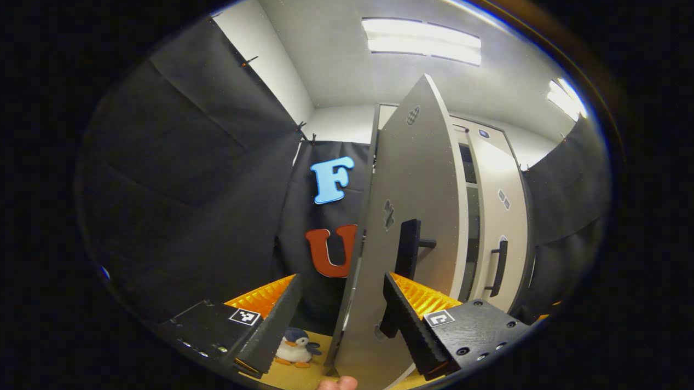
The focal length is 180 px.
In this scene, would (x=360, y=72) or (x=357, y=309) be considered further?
(x=360, y=72)

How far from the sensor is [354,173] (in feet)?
2.951

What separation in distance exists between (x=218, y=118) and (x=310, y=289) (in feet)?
2.828

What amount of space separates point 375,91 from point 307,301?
2.022m

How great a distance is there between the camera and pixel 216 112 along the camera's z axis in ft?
1.300

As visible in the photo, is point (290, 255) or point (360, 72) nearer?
point (290, 255)

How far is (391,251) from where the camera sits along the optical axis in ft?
0.702

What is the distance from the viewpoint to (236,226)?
21.05 inches

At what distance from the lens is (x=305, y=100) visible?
1518 millimetres

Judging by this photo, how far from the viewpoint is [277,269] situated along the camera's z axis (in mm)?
698

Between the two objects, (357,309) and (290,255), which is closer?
(357,309)

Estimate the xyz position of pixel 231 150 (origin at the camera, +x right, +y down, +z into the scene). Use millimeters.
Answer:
(-407, -181, 508)

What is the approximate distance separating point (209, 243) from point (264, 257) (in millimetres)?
292

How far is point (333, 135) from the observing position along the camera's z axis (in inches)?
63.58

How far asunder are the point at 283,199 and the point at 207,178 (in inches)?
17.10

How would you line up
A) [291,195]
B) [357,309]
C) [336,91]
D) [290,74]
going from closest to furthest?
1. [357,309]
2. [291,195]
3. [290,74]
4. [336,91]

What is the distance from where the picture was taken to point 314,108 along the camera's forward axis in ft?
5.841

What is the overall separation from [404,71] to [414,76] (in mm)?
112

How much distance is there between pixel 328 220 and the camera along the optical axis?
80.7 cm

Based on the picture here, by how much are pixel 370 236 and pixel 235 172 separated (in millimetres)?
530

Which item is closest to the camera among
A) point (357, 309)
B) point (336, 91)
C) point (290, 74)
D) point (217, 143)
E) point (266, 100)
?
point (357, 309)

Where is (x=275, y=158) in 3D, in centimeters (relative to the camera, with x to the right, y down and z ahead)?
(-33.6, -19.4, 77.2)

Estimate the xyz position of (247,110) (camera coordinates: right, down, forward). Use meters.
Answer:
(-0.392, -0.377, 0.538)
